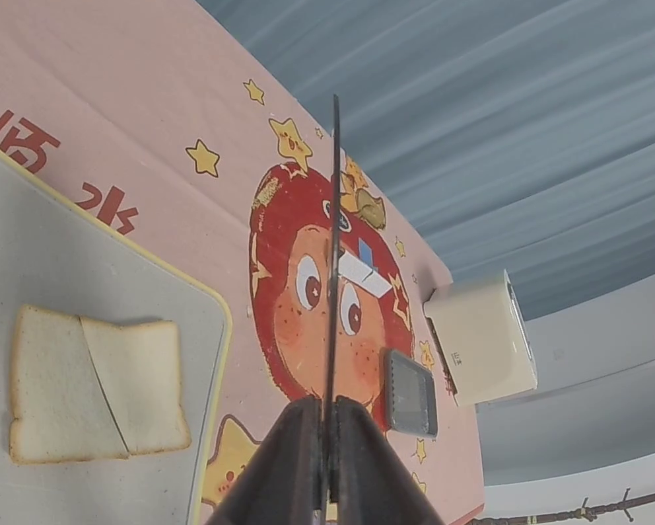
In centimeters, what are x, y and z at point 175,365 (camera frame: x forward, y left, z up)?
(19.7, 9.2, -6.5)

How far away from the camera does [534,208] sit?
143.5 centimetres

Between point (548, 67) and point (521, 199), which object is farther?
point (521, 199)

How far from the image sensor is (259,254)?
12.31 inches

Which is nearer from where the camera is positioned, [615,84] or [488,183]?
[615,84]

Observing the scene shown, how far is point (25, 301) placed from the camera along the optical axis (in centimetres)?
14.1

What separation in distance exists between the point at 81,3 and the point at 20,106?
0.13m

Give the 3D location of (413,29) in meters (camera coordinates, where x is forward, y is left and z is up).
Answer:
(0.815, -0.245, 0.641)

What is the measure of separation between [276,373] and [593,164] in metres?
1.56

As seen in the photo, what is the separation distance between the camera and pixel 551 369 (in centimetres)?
234.2

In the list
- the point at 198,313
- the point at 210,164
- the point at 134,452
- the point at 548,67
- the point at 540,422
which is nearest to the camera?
the point at 134,452

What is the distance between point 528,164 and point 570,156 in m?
0.18

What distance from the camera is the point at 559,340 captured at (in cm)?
238.1

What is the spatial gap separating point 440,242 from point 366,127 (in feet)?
2.58

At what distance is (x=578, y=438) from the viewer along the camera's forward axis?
6.664 ft

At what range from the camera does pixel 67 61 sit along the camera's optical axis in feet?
0.62

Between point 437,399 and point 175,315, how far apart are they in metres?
0.49

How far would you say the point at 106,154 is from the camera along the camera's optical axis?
206mm

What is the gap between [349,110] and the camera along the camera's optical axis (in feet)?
3.42

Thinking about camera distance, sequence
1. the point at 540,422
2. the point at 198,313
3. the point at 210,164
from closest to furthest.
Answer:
the point at 198,313 < the point at 210,164 < the point at 540,422

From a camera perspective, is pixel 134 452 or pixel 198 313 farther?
pixel 198 313

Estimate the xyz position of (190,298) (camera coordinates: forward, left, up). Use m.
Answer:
(0.235, 0.097, -0.027)

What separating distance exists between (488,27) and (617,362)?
2.51 m
